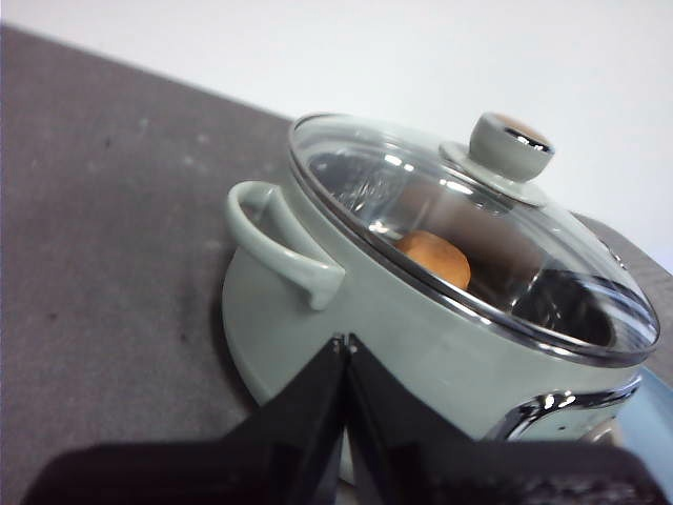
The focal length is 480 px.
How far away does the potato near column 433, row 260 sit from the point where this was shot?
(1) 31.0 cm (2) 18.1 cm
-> (1) 31.0 cm
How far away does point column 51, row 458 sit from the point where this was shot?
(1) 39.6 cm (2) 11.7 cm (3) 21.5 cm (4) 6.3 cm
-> (3) 21.5 cm
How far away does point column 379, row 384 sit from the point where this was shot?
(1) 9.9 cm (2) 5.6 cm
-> (1) 9.9 cm
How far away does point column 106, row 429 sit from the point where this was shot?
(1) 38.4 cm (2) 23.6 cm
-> (2) 23.6 cm
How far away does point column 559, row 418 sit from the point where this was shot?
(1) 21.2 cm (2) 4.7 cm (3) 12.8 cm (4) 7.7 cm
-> (1) 21.2 cm
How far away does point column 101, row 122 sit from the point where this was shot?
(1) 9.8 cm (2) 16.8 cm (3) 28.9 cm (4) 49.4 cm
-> (4) 49.4 cm
